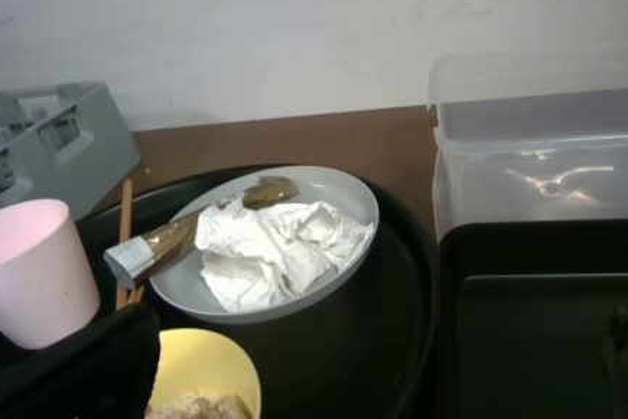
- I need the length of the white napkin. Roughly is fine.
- 4 inches
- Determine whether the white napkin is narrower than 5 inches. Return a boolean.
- True
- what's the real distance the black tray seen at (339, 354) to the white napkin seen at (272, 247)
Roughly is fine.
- 3 inches
